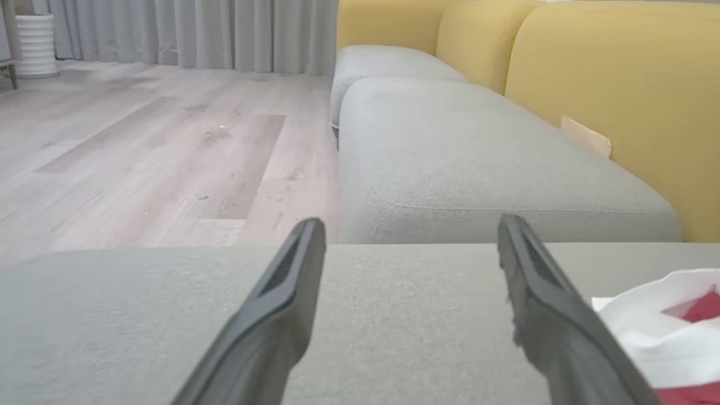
Given the spot at [486, 130] and the spot at [596, 276], the farther one from the lens is the spot at [486, 130].
Between the spot at [223, 390] and the spot at [348, 53], the greater distance from the camera belongs to the spot at [348, 53].
Between the spot at [244, 127] and the spot at [666, 145], the nearer to the camera turns out to be the spot at [666, 145].
A straight line from the spot at [348, 53] to the spot at [596, 276] would be 2257mm long.
The camera is separated from the spot at [713, 171] by 693mm.
The segment joining the spot at [666, 145] and the spot at [244, 127] has a length of 1816mm.
The distance from the spot at [713, 171] to the spot at [223, 390] is 880mm.
